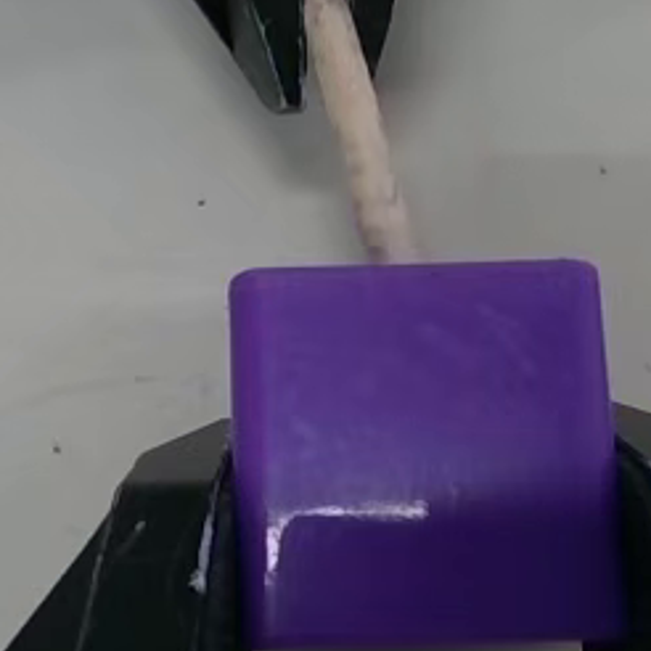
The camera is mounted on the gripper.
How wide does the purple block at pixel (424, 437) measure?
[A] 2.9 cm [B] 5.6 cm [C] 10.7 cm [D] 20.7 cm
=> [A] 2.9 cm
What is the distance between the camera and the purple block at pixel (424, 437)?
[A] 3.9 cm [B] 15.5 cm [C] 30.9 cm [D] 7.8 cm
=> [D] 7.8 cm
